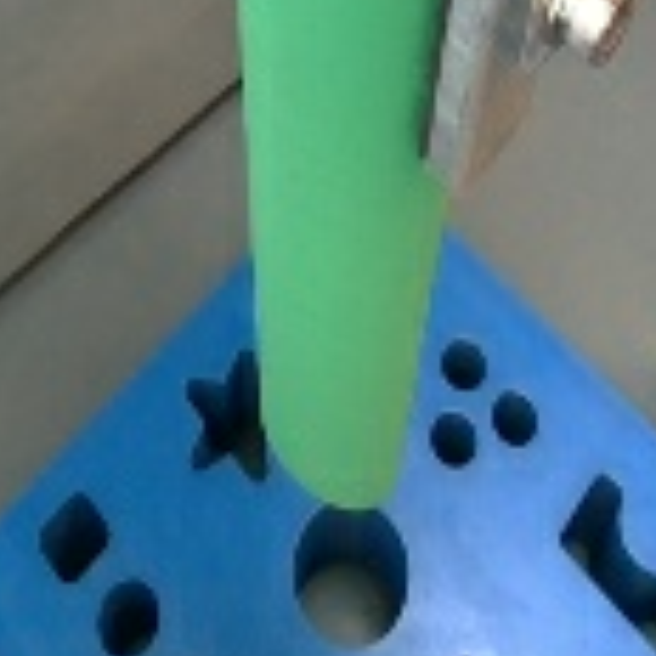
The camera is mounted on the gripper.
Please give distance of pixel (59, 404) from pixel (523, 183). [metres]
approximately 0.253 metres
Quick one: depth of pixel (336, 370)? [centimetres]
approximately 19.8 centimetres
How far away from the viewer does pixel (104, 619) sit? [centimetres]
approximately 33.5 centimetres
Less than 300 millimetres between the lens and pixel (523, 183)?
no
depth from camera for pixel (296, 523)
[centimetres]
approximately 34.5 centimetres
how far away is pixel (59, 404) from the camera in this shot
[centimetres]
approximately 41.7 centimetres
